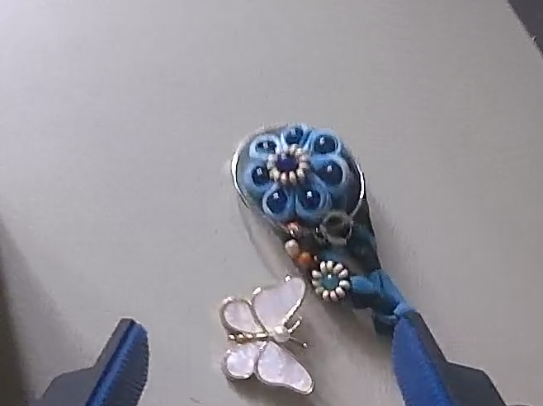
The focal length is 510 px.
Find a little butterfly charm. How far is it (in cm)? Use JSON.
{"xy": [261, 325], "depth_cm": 16.6}
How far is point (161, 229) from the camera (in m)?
0.173
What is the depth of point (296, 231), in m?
0.180
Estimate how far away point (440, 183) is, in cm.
22.0
